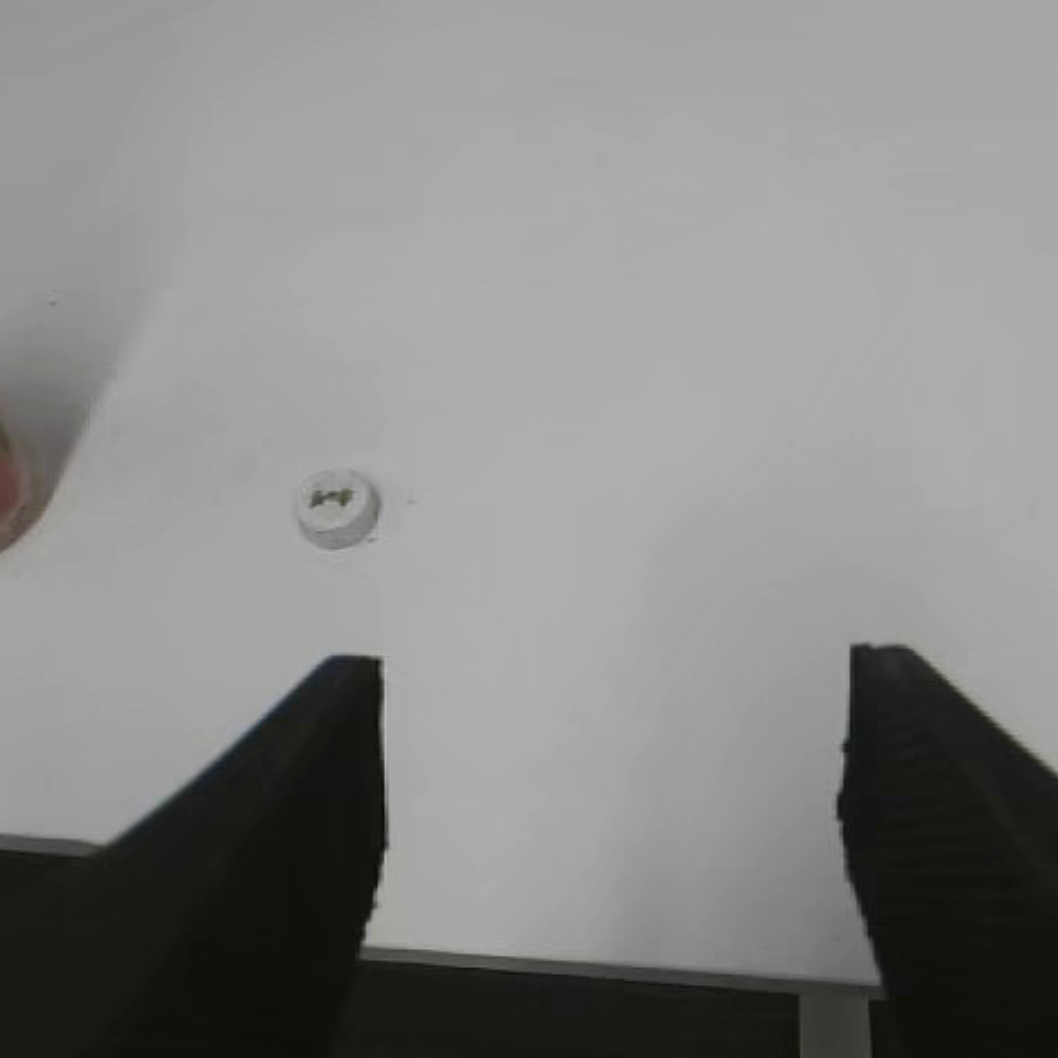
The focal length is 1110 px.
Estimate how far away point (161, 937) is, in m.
0.070
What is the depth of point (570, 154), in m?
0.519
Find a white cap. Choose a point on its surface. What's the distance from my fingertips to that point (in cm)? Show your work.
Where the fingertips would meet: at (618, 733), depth ≈ 12.1 cm
White cap: at (340, 507), depth ≈ 40.0 cm
Forward = object depth - fingertip depth = 40.0 - 12.1 = 27.9 cm
Right of the fingertips ≈ -10.3 cm
Down from the fingertips ≈ -2.3 cm
Straight-line distance = √(forward² + right² + down²) = √(27.9² + (-10.3)² + (-2.3)²) = 29.8 cm
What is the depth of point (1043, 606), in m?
0.379
